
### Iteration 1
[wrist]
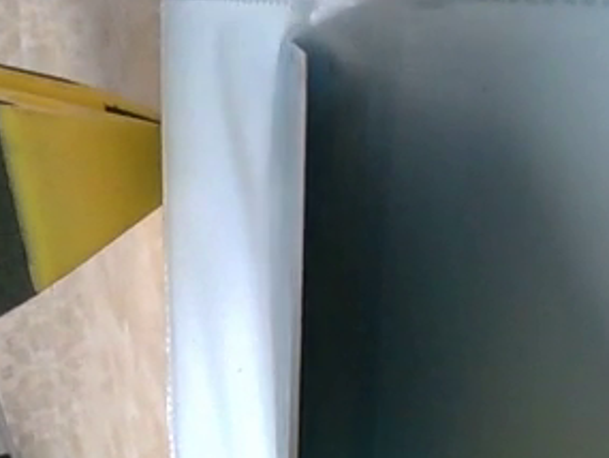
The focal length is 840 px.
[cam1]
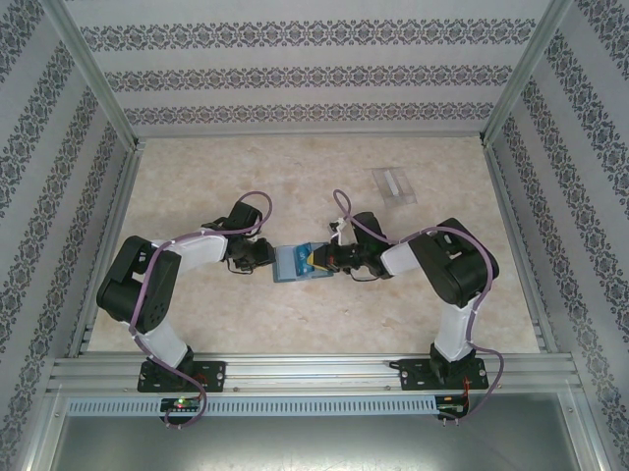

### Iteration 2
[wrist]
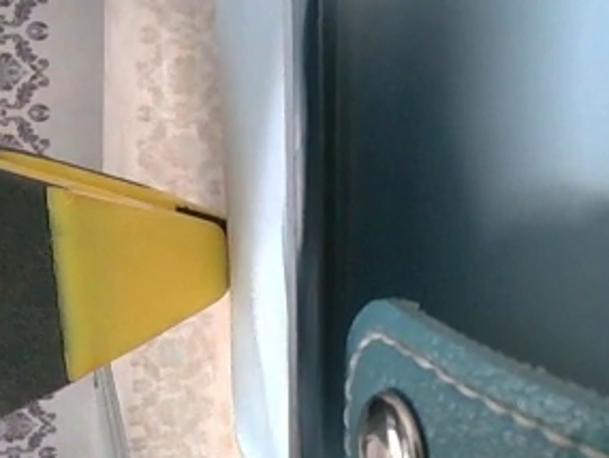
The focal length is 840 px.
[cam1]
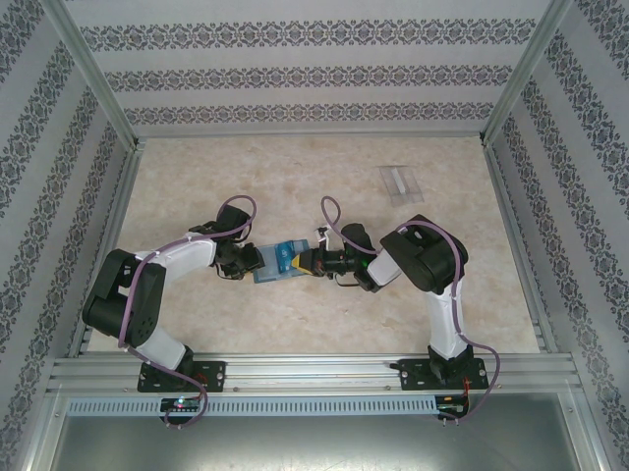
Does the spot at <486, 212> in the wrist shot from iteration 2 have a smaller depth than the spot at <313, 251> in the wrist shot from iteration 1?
yes
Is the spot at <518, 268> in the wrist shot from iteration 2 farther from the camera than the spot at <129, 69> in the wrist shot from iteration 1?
no
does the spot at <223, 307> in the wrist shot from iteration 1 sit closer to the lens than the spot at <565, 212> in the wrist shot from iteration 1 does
no
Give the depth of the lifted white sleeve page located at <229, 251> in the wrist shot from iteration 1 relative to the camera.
about 13.8 centimetres
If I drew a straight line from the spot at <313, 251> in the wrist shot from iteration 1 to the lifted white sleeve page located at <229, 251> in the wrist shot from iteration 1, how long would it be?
about 2.4 centimetres
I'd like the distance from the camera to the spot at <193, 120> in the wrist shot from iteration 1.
about 14.5 centimetres
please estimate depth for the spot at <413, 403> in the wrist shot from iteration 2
about 6.0 centimetres
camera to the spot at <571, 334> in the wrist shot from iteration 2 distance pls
about 6.5 centimetres
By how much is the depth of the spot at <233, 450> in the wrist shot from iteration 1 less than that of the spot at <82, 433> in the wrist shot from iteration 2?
57.0 centimetres
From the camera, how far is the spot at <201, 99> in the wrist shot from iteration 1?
about 14.1 centimetres
